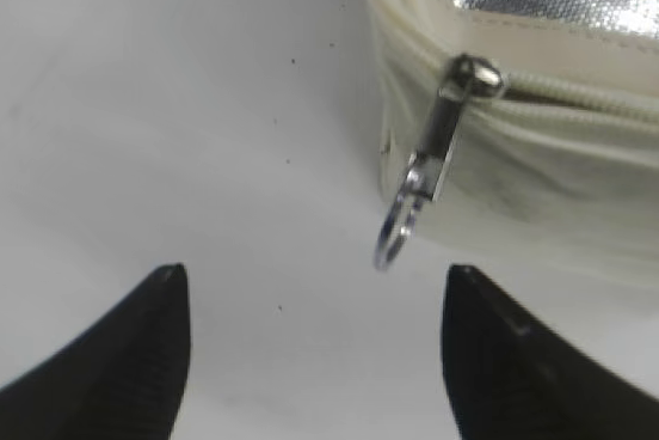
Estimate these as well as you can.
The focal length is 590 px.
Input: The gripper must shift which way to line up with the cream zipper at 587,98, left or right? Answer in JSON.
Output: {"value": "right"}
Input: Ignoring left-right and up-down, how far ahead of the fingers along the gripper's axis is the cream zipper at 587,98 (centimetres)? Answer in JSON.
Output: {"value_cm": 1.2}
